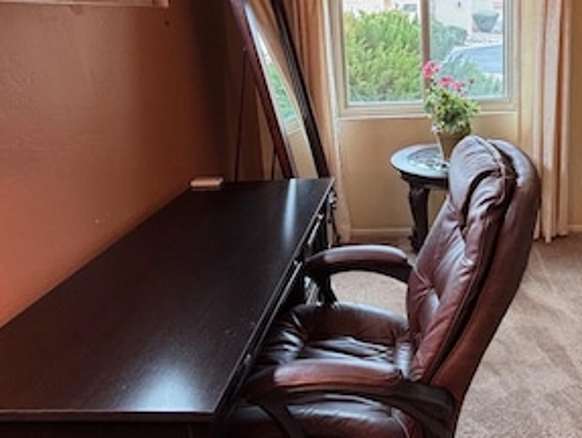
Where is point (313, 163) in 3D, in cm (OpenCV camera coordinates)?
(13, -31, 285)

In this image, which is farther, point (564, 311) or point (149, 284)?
point (564, 311)

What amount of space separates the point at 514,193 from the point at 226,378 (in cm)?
67

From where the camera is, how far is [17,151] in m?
1.50

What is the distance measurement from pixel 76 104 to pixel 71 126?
2.8 inches

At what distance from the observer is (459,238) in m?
1.29

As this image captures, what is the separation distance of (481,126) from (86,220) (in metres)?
2.24

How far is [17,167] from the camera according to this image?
150 centimetres

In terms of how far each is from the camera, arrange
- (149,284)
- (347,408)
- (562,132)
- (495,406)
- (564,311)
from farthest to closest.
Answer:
(562,132) → (564,311) → (495,406) → (149,284) → (347,408)

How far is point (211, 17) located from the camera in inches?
103

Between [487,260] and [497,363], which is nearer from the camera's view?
[487,260]

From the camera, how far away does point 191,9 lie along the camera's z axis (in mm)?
2406

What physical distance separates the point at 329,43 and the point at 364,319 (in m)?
1.84

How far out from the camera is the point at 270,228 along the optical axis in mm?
1837

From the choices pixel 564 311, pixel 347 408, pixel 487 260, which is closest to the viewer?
pixel 487 260

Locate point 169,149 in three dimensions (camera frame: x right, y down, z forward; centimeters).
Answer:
(-47, -30, 226)

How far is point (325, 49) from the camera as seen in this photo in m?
2.97

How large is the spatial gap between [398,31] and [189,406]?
8.37ft

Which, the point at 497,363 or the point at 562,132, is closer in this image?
the point at 497,363

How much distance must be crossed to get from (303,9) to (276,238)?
1698mm

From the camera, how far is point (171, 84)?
2258mm

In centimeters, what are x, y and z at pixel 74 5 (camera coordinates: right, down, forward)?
(-64, -65, 167)

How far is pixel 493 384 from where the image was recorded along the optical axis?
208 cm
